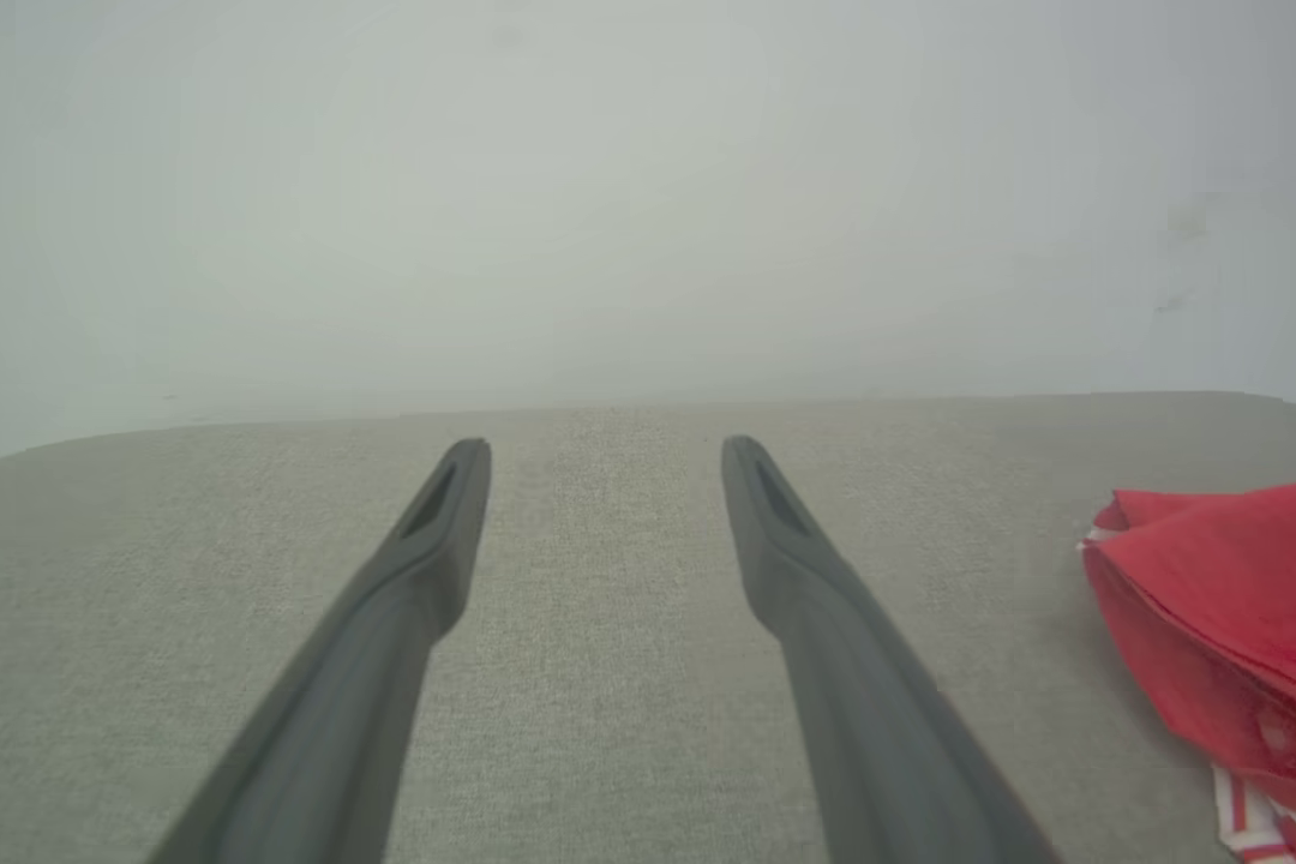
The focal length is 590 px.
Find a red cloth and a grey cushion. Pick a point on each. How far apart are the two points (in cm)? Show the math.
Red cloth: at (1246, 580), depth ≈ 19.6 cm
Grey cushion: at (99, 586), depth ≈ 26.9 cm
Offset across the image ≈ 47.1 cm
Depth offset = 26.9 - 19.6 = 7.3 cm
Distance = √(offset across the image² + depth offset²) = √(47.1² + 7.3²) = 47.7 cm
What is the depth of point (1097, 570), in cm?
22.9
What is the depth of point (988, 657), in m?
0.236
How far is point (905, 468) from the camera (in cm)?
36.2
